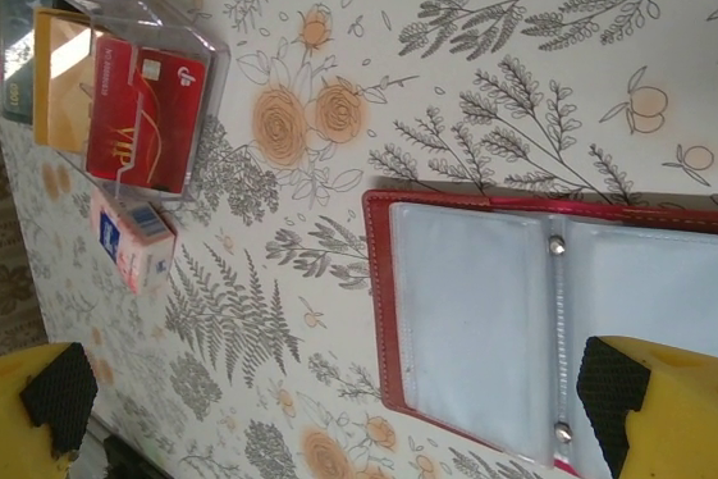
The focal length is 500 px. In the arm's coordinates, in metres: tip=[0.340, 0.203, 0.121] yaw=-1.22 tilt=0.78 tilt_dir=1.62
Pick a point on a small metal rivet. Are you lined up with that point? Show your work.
Small metal rivet: pixel (556, 242)
Where the gripper would land if lowered vertically: (543, 226)
Offset right in the image ≈ 0.005 m
Offset up in the image ≈ -0.005 m
Image right, in the arm's axes = (cos(yaw), sin(yaw)) = (cos(-1.22), sin(-1.22)) = (0.344, -0.939)
Image up, in the arm's axes = (-sin(yaw), cos(yaw)) = (0.939, 0.344)
Move = offset right × image right + offset up × image up = 0.005 × (0.344, -0.939) + (-0.005) × (0.939, 0.344) = (-0.003, -0.006) m
New position = tip + move = (0.340, 0.203) + (-0.003, -0.006) = (0.337, 0.197) m
Length of the move = √((-0.003)² + (-0.006)²) = 0.007 m
Lined up (within 0.02 m)? 0.007 < 0.02, so yes
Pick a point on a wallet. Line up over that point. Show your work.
Wallet: pixel (494, 288)
Where the gripper would land if lowered vertically: (543, 226)
Offset right in the image ≈ -0.015 m
Offset up in the image ≈ -0.026 m
Image right, in the arm's axes = (cos(yaw), sin(yaw)) = (cos(-1.22), sin(-1.22)) = (0.344, -0.939)
Image up, in the arm's axes = (-sin(yaw), cos(yaw)) = (0.939, 0.344)
Move = offset right × image right + offset up × image up = -0.015 × (0.344, -0.939) + (-0.026) × (0.939, 0.344) = (-0.030, 0.005) m
New position = tip + move = (0.340, 0.203) + (-0.030, 0.005) = (0.310, 0.208) m
Length of the move = √((-0.030)² + 0.005²) = 0.030 m
Lined up before moving (within 0.02 m)? 0.030 ≥ 0.02, so no
